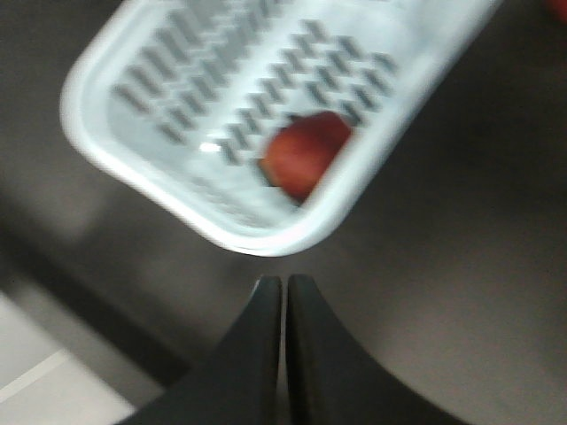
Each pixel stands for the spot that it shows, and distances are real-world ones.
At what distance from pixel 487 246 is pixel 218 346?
0.339 metres

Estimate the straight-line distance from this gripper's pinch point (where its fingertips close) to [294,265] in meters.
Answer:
0.271

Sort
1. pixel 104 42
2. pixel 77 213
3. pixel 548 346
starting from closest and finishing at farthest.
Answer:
pixel 104 42
pixel 548 346
pixel 77 213

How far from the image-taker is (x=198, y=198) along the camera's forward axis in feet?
0.883

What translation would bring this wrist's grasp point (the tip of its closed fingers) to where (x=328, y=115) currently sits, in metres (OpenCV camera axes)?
(0.035, -0.096, 0.218)

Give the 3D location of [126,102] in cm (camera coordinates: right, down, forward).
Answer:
(-11.1, -7.1, 31.6)

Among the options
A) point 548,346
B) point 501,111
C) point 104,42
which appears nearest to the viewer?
point 104,42

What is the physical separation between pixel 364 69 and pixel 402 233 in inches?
6.32

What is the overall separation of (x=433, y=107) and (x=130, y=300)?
12.76 inches

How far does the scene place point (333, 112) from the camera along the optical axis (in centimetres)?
34.3

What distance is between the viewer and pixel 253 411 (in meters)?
0.062

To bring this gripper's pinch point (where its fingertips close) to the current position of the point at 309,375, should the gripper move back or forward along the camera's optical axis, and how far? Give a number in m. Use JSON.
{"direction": "back", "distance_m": 0.047}

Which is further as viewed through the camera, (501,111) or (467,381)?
(501,111)

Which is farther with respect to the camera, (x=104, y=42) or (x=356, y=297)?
(x=356, y=297)

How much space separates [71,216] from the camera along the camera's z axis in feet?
1.419

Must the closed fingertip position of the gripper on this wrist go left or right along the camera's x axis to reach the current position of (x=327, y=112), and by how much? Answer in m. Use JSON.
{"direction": "right", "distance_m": 0.035}

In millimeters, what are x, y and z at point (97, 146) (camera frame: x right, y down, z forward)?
(-117, -35, 281)

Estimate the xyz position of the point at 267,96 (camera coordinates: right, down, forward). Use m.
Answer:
(-0.014, -0.101, 0.426)

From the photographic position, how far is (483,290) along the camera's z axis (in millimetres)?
361

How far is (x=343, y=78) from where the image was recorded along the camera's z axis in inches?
16.63

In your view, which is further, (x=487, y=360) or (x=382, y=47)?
(x=382, y=47)

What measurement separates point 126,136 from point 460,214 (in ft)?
0.899

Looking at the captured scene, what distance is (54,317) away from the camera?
1.126 feet

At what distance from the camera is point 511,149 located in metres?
0.381

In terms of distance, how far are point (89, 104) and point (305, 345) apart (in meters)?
0.259

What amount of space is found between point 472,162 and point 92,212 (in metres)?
0.353

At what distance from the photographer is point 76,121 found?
28.5 cm
